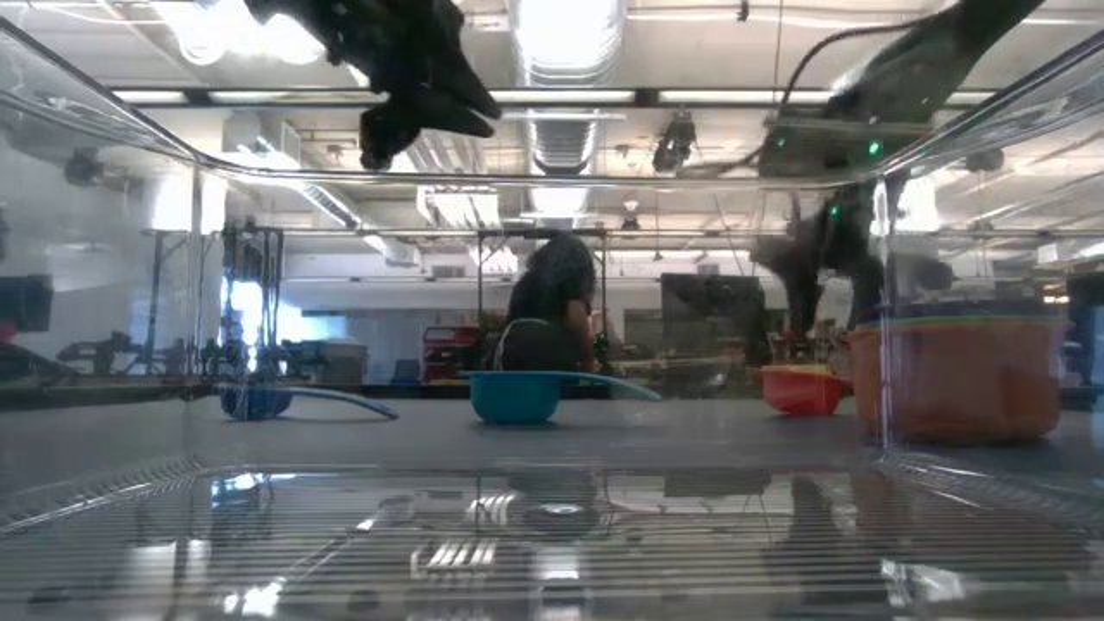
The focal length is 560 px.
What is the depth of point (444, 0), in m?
0.49
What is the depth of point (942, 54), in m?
0.47
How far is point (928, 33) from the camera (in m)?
0.48
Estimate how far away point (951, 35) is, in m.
0.47
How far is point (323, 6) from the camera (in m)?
0.44
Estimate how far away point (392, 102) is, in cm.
48.1
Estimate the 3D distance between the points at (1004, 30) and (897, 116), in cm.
9.7
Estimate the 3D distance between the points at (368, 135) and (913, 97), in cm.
47.6
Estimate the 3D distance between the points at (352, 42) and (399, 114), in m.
0.07
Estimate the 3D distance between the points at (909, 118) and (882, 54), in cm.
6.5
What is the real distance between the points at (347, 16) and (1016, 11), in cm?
54.1
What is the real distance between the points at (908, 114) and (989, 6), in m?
0.09
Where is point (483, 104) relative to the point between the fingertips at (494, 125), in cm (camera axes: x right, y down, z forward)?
-0.7, -1.1, -1.7
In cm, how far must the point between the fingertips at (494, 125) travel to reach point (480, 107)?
2.2
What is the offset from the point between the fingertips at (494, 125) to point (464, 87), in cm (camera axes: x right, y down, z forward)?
-2.1, -2.2, -2.5
